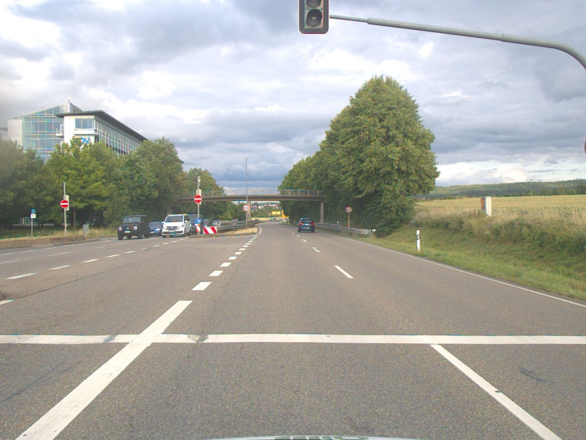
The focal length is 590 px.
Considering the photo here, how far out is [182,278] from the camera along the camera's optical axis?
15.0m

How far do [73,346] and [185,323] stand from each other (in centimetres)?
181

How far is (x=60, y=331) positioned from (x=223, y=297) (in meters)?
3.93

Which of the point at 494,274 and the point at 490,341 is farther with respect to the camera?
the point at 494,274

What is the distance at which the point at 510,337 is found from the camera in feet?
25.3

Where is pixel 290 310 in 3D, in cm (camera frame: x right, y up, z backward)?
(-5, -142, -974)

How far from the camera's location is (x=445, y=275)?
16.2m

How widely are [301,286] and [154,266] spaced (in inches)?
271

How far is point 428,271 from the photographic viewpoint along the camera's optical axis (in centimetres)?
1735

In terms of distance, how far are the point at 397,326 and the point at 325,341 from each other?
1.52 meters

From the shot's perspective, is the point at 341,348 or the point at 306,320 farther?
the point at 306,320

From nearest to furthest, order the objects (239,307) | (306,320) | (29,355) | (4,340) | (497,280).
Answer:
(29,355) → (4,340) → (306,320) → (239,307) → (497,280)

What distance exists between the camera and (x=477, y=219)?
33.1 m

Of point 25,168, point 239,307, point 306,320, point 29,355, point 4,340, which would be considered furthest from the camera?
point 25,168

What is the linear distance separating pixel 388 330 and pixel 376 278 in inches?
294

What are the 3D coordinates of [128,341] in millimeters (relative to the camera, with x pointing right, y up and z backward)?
(-2044, -1427, -7320)

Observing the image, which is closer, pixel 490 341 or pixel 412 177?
pixel 490 341

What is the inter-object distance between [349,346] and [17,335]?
431cm

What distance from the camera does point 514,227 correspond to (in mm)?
26585

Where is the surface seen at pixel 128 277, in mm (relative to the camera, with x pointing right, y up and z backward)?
(-4212, -1408, -15160)

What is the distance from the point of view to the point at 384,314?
9.47 m

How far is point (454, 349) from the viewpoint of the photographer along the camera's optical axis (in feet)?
22.9

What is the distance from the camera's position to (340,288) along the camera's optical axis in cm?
1295
